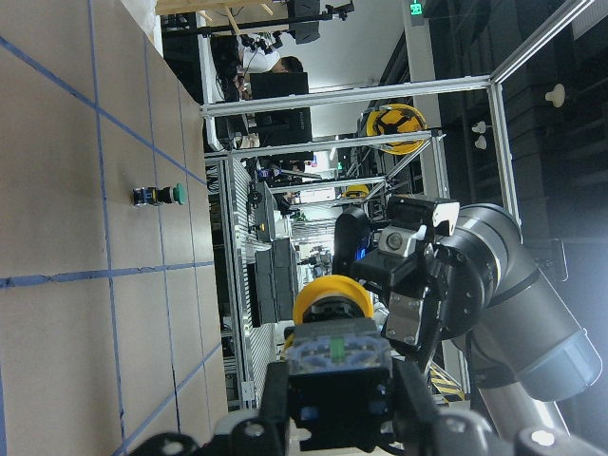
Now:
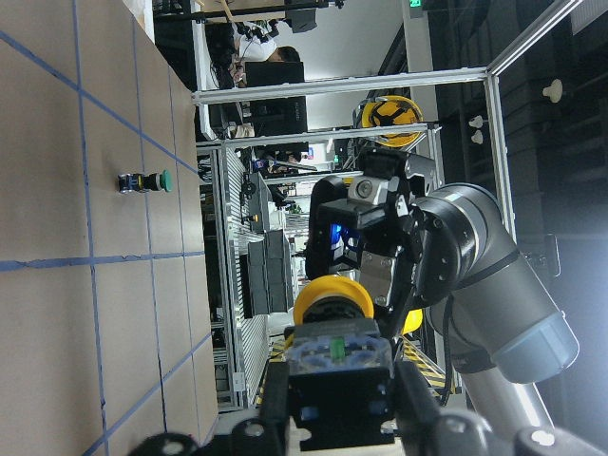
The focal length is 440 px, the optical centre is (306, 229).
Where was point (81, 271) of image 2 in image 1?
[100, 283]
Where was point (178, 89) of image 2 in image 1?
[187, 104]
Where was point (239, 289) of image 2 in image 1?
[247, 298]
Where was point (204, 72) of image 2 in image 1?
[210, 85]
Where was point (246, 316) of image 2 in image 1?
[254, 325]
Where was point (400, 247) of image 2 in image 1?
moved
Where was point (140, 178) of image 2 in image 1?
[154, 191]
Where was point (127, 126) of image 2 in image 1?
[141, 141]
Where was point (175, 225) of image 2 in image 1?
[186, 236]
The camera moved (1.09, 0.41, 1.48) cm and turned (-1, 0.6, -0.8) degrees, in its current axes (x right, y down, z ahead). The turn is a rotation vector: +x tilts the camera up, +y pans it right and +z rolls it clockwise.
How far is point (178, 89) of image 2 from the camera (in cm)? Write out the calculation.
Same point in image 1: (187, 104)
Lens distortion: small
Corrected for the turn = (187, 104) rotated by (1, -0.6, 0.8) degrees = (183, 94)
Disparity in x = 183 - 178 = 5 px, too small to triangulate
Depth: about 117.3 cm
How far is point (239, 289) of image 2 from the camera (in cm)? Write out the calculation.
Same point in image 1: (247, 298)
Lens distortion: small
Corrected for the turn = (247, 298) rotated by (1, -0.6, 0.8) degrees = (242, 289)
Disparity in x = 242 - 239 = 3 px, too small to triangulate
Depth: about 196.9 cm
